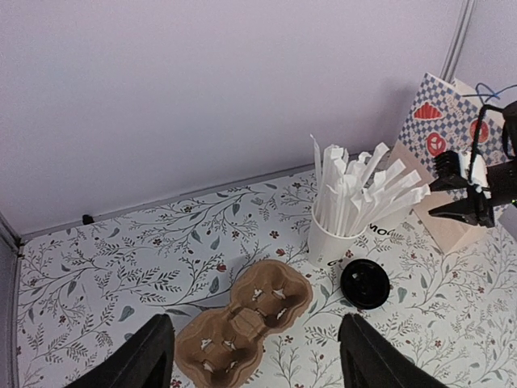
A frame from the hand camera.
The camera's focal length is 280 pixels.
Suppose a hand presses on the camera-view left side of the cup and shoves it sideways; will the cup go away from the gripper or toward the gripper?
Answer:
away from the gripper
Turning the picture 90 degrees anticlockwise into portrait, which half would hold the round black plastic lid, the bottom or top?
Answer:
top
Would cropping away the right half of this picture keep the round black plastic lid in view?
Answer:
no
